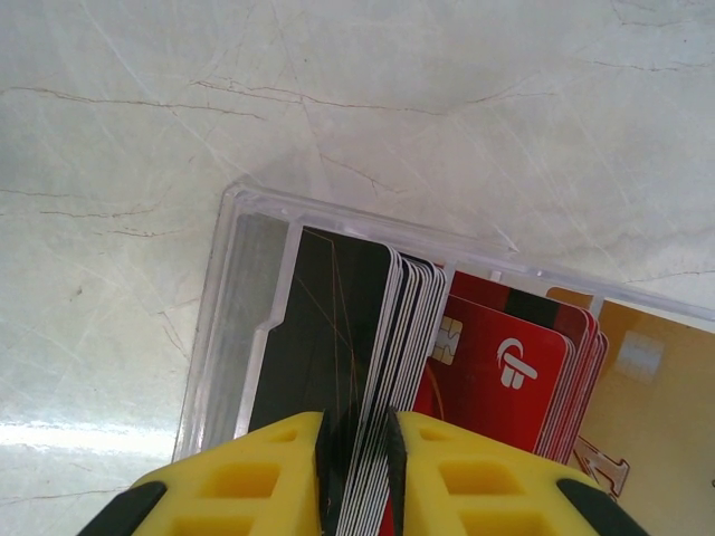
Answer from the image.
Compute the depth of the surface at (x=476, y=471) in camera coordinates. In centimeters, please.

7.1 cm.

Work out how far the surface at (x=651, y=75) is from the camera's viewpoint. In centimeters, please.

15.0 cm.

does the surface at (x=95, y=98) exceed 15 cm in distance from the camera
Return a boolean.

False

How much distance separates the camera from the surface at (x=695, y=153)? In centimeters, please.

15.9 cm.

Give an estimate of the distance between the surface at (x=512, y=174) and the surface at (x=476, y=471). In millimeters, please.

105 mm.

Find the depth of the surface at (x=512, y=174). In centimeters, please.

14.6 cm.

